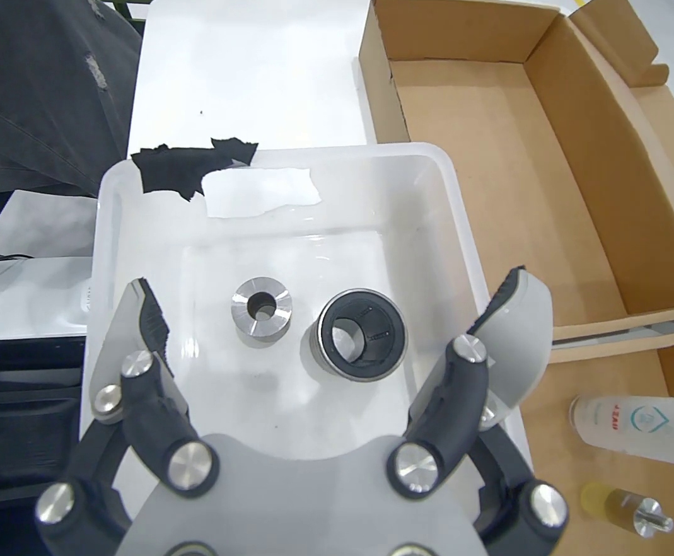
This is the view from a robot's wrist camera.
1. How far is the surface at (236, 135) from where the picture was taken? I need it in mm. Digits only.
280
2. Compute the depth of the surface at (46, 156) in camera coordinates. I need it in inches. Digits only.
13.0
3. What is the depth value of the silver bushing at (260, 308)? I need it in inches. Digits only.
7.7
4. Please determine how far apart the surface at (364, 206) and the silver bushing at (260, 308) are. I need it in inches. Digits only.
4.3
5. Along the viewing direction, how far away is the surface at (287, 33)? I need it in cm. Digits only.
32.2
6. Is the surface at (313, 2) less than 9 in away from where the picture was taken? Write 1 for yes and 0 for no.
0
